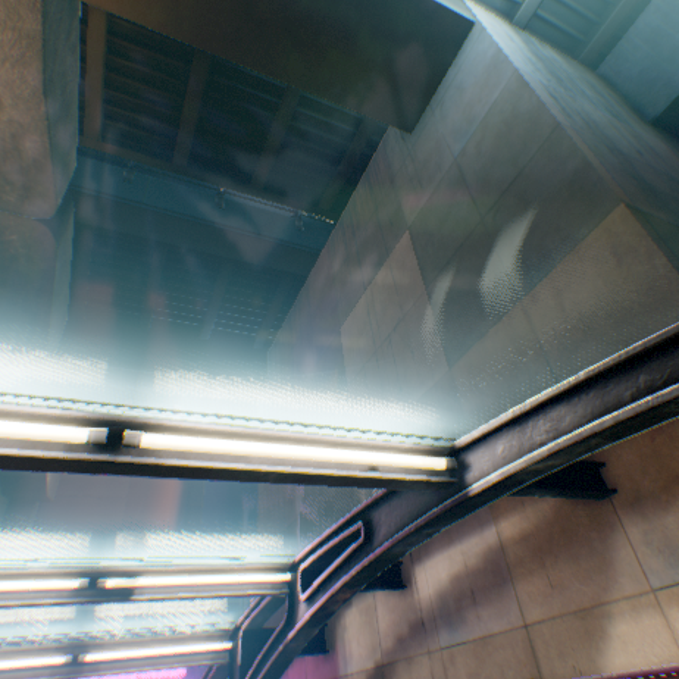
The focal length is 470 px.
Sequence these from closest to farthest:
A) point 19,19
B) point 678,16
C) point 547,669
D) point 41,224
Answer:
point 547,669
point 19,19
point 678,16
point 41,224

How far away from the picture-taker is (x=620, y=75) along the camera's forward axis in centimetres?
888

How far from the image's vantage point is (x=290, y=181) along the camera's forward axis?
37.3 feet

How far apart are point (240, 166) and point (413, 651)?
10040 millimetres

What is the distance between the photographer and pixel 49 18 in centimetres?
629

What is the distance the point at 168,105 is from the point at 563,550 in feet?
34.0

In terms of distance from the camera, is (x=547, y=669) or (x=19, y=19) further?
(x=19, y=19)

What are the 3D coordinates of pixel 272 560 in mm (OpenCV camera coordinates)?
(-1603, 5348, 11861)

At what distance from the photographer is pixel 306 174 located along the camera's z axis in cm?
1122

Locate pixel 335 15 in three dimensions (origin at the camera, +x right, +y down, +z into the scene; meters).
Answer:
(-0.05, -5.08, 7.08)

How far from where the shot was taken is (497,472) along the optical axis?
3.19 meters

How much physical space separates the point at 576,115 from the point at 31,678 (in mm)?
10510

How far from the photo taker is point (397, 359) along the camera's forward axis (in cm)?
788

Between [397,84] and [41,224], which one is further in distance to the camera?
[41,224]

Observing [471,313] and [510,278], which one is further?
[471,313]

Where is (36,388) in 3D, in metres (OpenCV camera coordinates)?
(-8.01, 1.26, 12.85)

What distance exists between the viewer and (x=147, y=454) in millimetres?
2733

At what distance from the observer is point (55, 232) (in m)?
10.0

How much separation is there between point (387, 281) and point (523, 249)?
11.3 feet

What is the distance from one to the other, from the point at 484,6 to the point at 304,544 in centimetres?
1127

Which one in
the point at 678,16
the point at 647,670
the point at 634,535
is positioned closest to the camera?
the point at 647,670

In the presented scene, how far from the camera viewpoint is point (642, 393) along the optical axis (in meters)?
2.42

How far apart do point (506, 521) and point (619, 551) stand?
1319 millimetres
